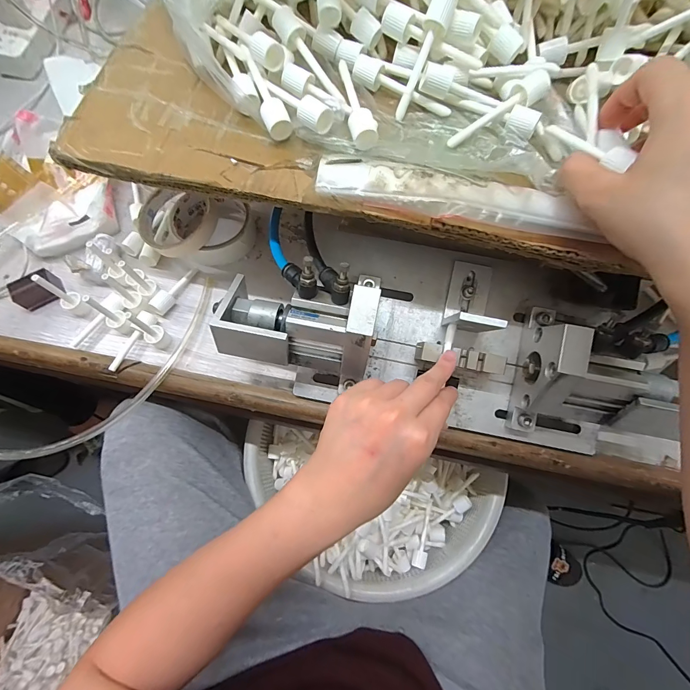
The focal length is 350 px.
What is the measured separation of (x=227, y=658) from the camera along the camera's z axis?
13.07 inches

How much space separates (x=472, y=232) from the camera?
0.237 m

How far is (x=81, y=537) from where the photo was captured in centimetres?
60.2

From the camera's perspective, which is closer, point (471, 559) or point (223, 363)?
point (223, 363)

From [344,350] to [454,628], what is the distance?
1.166ft

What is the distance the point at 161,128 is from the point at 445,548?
0.573m

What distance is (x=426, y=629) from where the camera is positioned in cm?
38.8

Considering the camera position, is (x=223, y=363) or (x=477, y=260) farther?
(x=223, y=363)

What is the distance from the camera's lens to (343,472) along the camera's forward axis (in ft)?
0.720

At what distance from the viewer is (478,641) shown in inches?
15.03

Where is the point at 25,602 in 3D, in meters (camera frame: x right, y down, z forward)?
(-0.675, 0.543, 0.733)

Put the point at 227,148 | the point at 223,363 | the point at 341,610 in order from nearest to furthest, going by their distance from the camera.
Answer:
the point at 227,148
the point at 223,363
the point at 341,610

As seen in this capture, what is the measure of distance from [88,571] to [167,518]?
0.323m

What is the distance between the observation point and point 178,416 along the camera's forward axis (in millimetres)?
402

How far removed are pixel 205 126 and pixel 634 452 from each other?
481 mm

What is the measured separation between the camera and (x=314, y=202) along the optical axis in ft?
0.815

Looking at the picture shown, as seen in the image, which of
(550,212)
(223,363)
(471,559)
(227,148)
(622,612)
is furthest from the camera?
(622,612)

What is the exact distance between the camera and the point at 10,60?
0.460 meters

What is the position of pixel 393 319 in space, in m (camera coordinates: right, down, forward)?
(0.045, -0.024, 0.324)

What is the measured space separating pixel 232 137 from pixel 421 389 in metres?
0.240

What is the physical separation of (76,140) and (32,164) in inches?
6.84

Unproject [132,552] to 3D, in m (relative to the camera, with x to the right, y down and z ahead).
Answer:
(-0.211, 0.205, 0.344)
